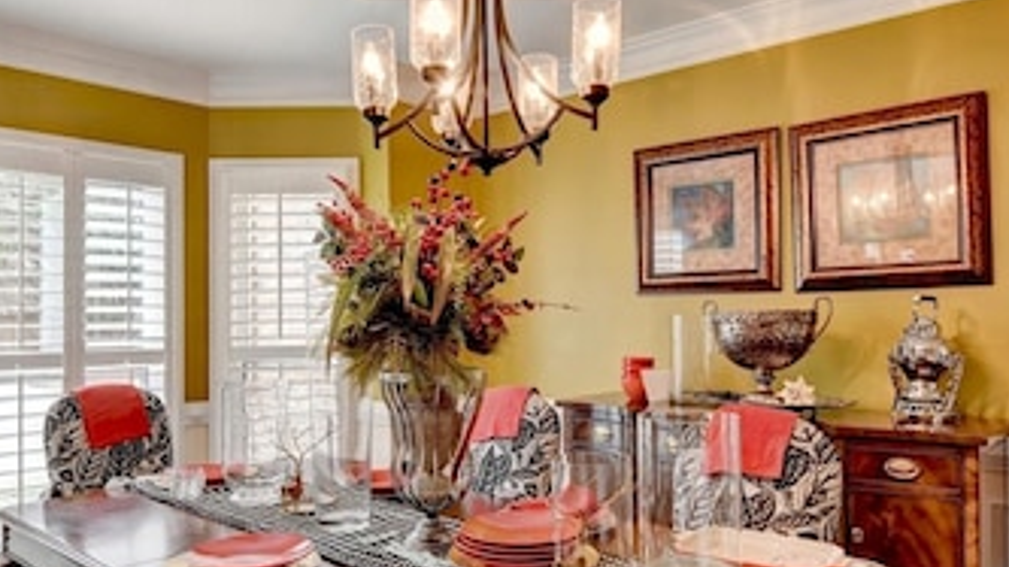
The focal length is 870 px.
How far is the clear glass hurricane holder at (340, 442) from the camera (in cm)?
215.0
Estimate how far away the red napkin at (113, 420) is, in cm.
295.4
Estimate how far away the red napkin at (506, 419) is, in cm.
271.3
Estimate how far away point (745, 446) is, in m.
2.20
